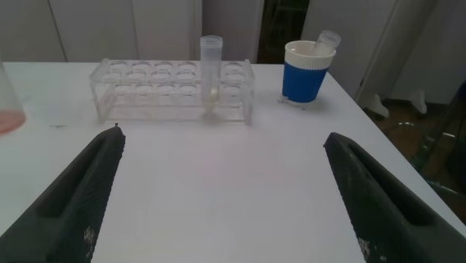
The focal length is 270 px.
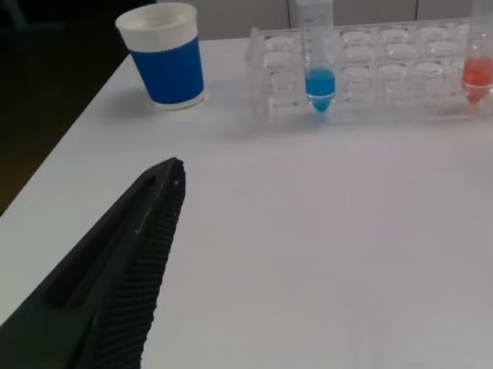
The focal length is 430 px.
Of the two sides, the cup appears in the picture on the left.
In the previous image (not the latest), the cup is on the right.
